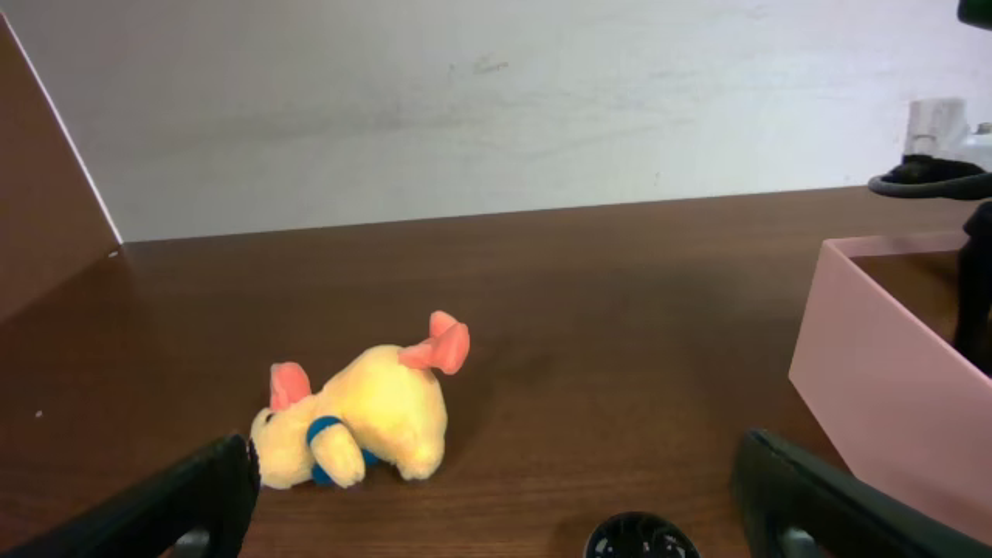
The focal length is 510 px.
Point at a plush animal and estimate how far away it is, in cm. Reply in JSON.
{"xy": [374, 419], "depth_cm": 28.3}
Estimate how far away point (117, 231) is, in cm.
65.8
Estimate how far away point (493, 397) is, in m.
0.35
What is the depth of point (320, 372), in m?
0.39
